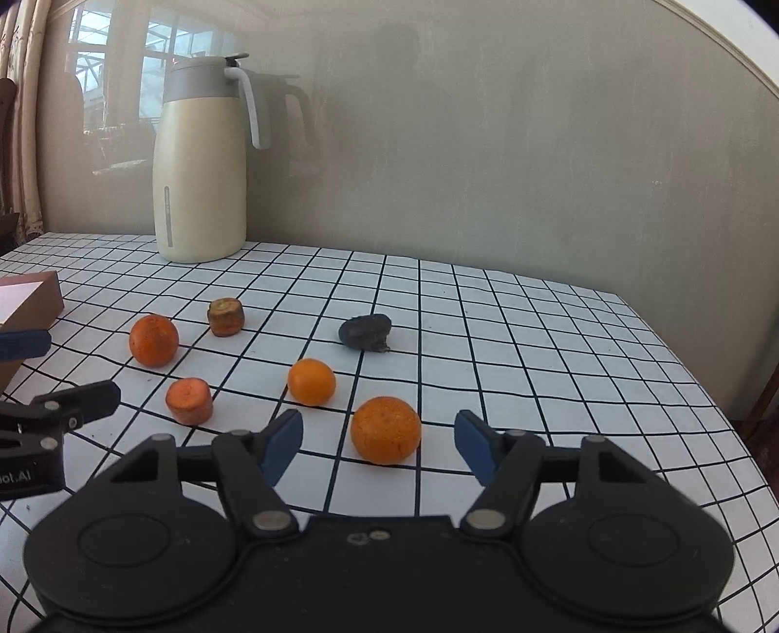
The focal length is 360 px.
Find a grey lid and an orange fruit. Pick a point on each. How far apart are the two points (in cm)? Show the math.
Grey lid: pixel (193, 78), depth ≈ 31.0 cm
Orange fruit: pixel (385, 429), depth ≈ 18.5 cm
Difference across the image ≈ 41.6 cm
Depth difference = 31.0 - 18.5 = 12.5 cm
Straight-line distance = sqrt(difference across the image^2 + depth difference^2) = sqrt(41.6^2 + 12.5^2) = 43.4 cm
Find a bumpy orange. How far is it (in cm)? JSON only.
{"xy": [152, 335], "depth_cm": 23.0}
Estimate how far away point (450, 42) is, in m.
0.373
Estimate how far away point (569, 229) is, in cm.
48.0
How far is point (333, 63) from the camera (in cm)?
40.1
